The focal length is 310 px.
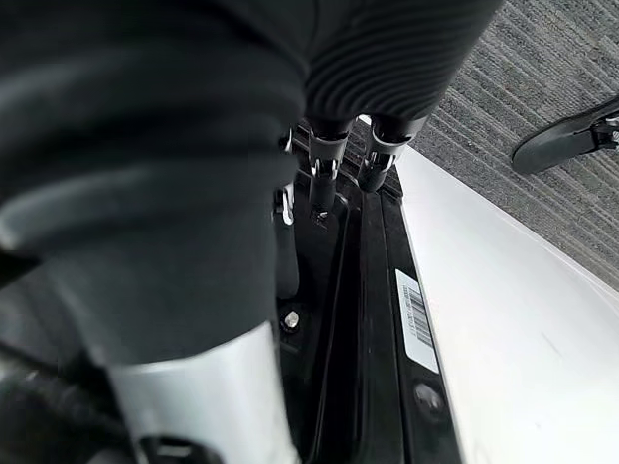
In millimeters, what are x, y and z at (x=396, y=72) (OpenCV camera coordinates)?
(20, -36, 75)

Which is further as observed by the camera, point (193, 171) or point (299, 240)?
point (299, 240)

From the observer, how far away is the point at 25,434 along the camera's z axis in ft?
0.18

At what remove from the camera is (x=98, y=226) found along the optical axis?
0.171ft

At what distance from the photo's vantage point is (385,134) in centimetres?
12.5

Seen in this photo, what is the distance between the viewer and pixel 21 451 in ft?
0.18

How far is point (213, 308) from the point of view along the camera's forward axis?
0.07m

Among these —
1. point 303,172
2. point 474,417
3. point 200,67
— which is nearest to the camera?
point 200,67

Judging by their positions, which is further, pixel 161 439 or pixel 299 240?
pixel 299 240

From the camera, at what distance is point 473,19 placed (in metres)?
0.07

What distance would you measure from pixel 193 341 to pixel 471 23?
8.7 cm

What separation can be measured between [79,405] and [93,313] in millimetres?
22

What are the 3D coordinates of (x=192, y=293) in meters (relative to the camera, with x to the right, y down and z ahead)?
(-0.024, 0.012, 0.061)

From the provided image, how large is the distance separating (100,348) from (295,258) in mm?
90

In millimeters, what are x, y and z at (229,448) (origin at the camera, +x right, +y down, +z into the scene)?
(-17, 46, 64)

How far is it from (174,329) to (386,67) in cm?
7.3

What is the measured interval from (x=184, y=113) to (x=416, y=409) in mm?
113

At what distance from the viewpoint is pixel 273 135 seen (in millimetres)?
64

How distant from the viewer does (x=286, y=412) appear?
8.8 centimetres

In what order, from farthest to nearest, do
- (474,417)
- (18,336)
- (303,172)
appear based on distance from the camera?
(303,172)
(474,417)
(18,336)

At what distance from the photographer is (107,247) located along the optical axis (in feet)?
0.18

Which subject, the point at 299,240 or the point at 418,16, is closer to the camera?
the point at 418,16
